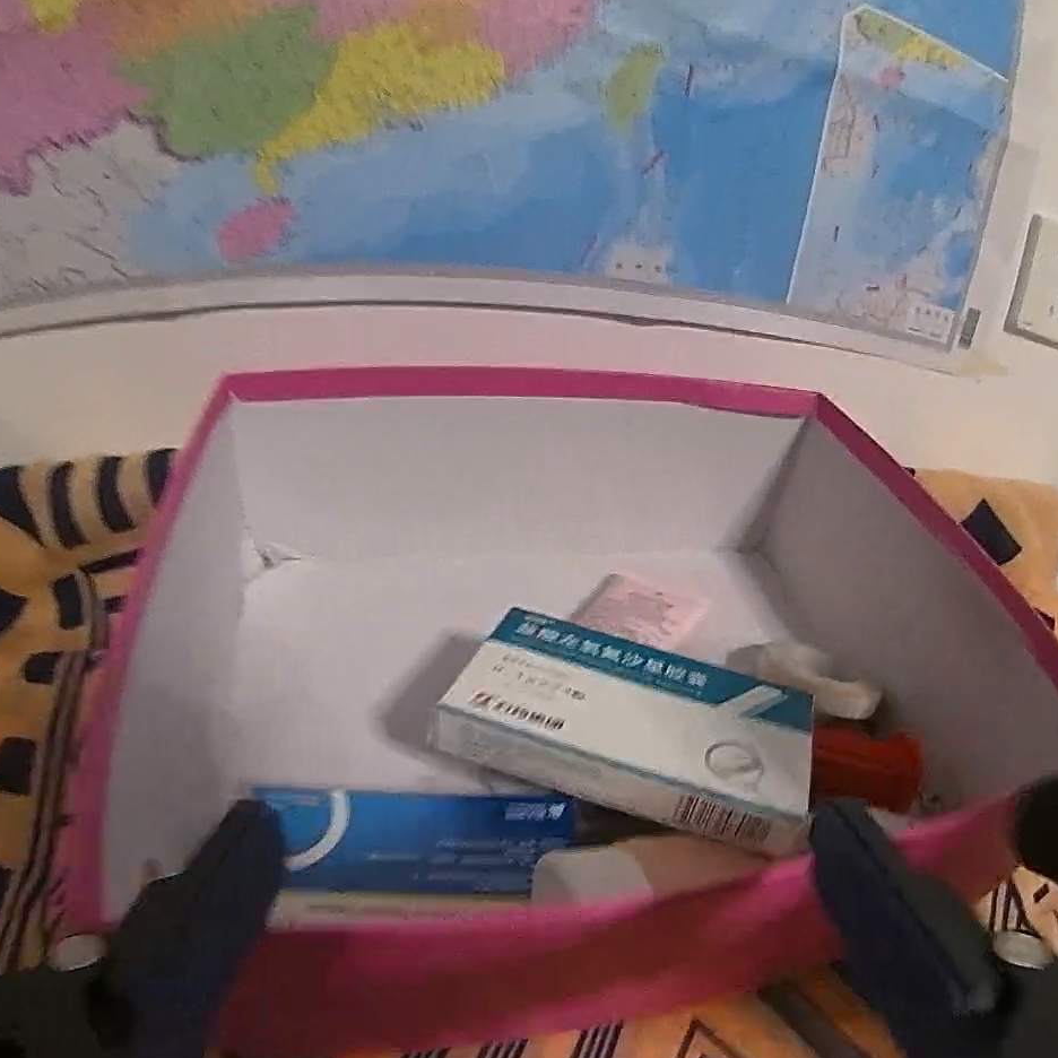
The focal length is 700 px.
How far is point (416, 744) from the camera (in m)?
0.27
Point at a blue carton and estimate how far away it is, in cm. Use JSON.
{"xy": [422, 840], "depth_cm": 20.4}
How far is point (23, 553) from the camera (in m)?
0.29
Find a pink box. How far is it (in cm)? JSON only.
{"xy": [499, 960], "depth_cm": 12.4}
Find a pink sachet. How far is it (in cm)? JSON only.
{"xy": [642, 608], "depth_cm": 31.3}
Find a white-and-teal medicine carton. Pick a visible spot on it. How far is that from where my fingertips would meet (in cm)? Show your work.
Where the fingertips would meet: pixel (546, 793), depth ≈ 13.1 cm
White-and-teal medicine carton: pixel (636, 721), depth ≈ 21.5 cm
Ahead = object depth - fingertip depth = 21.5 - 13.1 = 8.4 cm
Right of the fingertips ≈ 2.8 cm
Down from the fingertips ≈ -0.1 cm
Distance = sqrt(ahead^2 + right^2 + down^2) = sqrt(8.4^2 + 2.8^2 + (-0.1)^2) = 8.9 cm
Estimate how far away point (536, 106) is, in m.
0.26
